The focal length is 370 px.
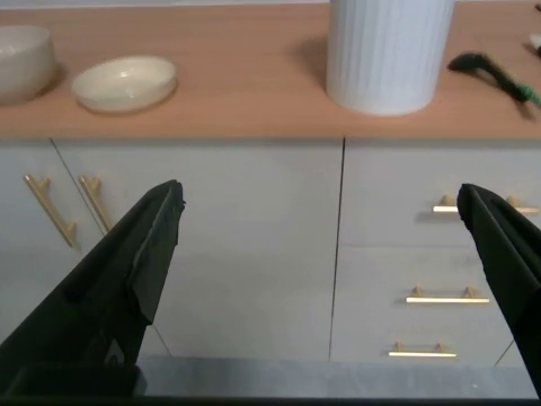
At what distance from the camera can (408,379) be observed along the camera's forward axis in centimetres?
89.3

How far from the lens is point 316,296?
0.680 metres

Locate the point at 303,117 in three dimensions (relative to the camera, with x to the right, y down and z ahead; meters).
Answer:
(0.040, -0.099, 0.426)

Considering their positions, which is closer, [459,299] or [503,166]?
[503,166]

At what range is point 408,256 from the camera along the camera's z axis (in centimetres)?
58.3

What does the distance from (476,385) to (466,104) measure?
2.488ft

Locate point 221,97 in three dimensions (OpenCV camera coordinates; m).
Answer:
(-0.062, -0.136, 0.479)

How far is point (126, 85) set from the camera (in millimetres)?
528

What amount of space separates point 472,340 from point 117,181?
0.765 metres

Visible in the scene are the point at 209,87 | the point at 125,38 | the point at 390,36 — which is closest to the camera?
the point at 390,36

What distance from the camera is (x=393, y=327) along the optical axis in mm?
743

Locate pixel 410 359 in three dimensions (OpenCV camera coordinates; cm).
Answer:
(32.5, 36.0, 82.2)

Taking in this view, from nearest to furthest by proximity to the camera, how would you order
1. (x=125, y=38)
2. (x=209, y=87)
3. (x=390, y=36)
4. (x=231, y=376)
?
(x=390, y=36), (x=209, y=87), (x=125, y=38), (x=231, y=376)

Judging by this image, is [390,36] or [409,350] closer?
[390,36]

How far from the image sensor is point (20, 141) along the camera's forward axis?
492 mm

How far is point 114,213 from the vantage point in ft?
1.892

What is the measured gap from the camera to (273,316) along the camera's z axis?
2.458 feet

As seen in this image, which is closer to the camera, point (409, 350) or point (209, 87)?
point (209, 87)

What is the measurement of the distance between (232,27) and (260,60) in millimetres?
196

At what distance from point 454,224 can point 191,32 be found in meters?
0.587

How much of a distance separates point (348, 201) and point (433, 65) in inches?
7.96

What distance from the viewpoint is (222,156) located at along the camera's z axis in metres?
0.476

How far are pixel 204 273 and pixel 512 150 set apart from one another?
0.513 m
